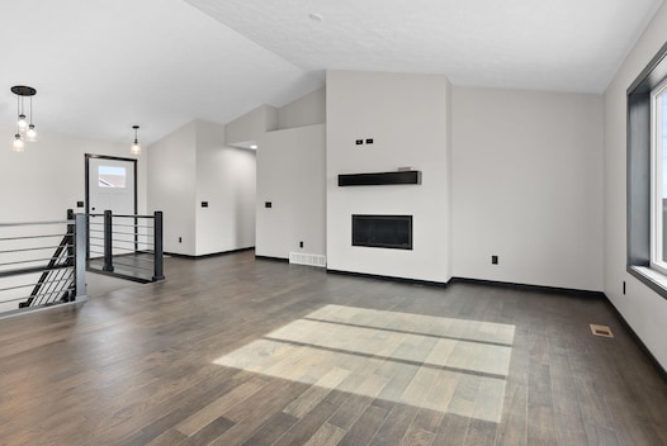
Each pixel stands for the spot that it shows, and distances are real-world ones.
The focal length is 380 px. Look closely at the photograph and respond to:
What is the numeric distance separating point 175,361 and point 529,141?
192 inches

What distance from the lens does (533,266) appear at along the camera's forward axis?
205 inches

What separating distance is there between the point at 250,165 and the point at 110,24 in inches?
190

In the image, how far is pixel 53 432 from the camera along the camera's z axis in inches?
73.9

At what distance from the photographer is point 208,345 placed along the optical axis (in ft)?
10.2

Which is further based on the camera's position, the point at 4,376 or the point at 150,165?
the point at 150,165

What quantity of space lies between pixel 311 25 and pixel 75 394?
4.03 metres

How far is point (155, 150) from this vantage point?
26.6 ft

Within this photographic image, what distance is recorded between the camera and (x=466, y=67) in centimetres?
468

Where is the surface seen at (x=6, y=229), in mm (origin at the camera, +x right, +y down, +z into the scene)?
(-5495, 115, 6106)

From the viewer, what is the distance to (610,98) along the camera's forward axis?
4.37 meters

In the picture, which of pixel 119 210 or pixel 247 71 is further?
pixel 119 210

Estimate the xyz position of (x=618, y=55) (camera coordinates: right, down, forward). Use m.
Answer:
(2.60, -1.55, 3.60)

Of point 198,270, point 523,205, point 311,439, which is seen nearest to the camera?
point 311,439

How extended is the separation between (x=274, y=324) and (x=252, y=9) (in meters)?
3.31

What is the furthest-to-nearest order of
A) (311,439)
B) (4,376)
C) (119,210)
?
1. (119,210)
2. (4,376)
3. (311,439)

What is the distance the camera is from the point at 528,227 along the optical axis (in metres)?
5.20

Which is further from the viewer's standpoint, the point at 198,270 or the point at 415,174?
the point at 198,270

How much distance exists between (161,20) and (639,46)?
15.6 feet

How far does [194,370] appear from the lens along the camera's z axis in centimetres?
262

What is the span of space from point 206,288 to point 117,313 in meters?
1.30

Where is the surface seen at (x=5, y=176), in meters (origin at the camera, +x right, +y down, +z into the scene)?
(-5.52, -0.78, 6.07)

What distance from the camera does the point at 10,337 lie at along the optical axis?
3126mm
